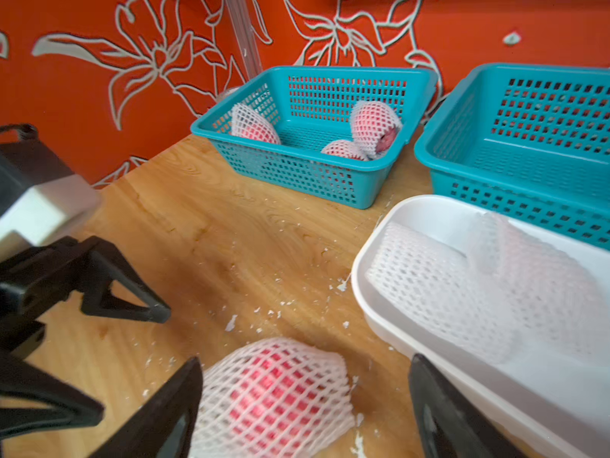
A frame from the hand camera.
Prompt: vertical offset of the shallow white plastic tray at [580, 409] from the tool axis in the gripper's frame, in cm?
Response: Down: 13.0 cm

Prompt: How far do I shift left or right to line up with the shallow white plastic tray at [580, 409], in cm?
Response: Right: 22.0 cm

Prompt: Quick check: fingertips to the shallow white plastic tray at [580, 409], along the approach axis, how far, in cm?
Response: ~6.2 cm

